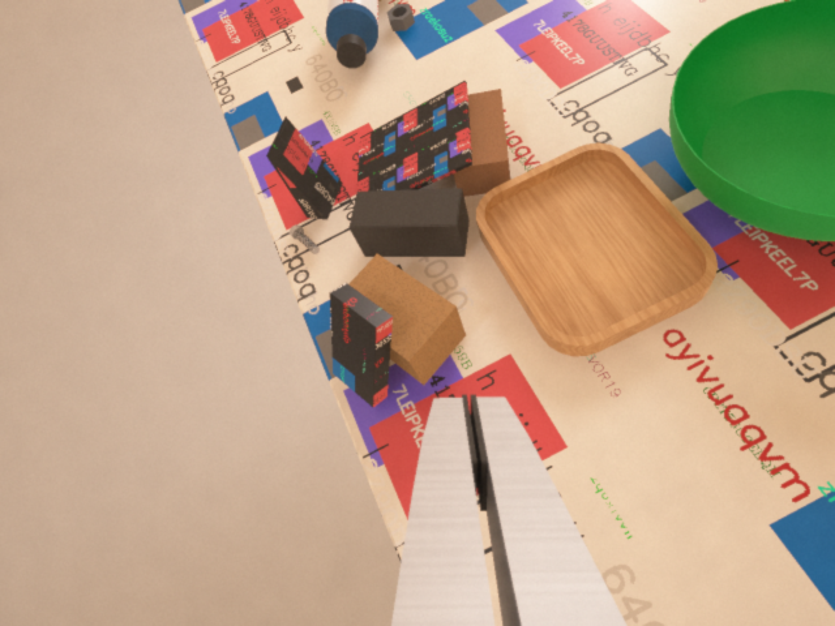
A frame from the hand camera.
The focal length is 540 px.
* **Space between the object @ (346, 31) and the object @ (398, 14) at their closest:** 9 millimeters
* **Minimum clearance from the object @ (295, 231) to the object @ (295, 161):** 14 millimeters
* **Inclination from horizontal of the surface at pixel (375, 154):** 22 degrees
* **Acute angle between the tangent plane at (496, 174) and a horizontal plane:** 90 degrees
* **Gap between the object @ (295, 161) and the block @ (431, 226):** 44 millimeters
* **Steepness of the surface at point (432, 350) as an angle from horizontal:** 90 degrees
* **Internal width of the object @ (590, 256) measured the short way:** 118 millimeters
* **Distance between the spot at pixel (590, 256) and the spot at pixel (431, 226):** 123 millimeters
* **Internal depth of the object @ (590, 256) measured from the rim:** 13 millimeters
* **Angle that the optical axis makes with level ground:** 60 degrees
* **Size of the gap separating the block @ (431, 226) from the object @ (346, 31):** 192 millimeters
